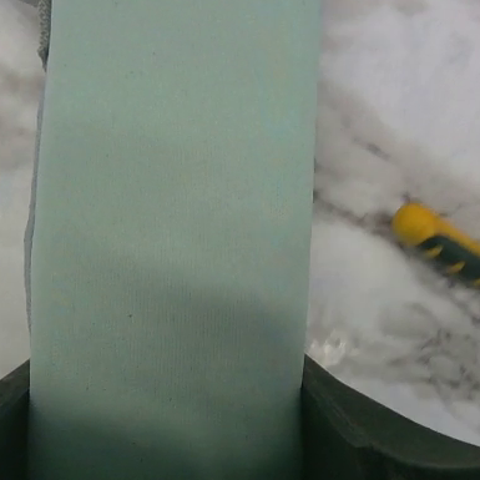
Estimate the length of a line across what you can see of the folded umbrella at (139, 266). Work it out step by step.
True span ≈ 5.9 cm
Endpoints: (27, 261), (308, 274)
Span in pixels = sqrt((308 - 27)^2 + (274 - 261)^2) = 281 px
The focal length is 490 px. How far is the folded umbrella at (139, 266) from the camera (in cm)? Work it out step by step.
Distance from the camera = focal length * true span / span in pixels = 490 * 5.9 / 281 = 10.3 cm
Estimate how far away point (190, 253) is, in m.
0.101
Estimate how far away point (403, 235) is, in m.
0.157
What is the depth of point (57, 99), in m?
0.101
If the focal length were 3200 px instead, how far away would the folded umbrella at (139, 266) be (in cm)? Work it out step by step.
Distance from the camera = focal length * true span / span in pixels = 3200 * 5.9 / 281 = 67.2 cm
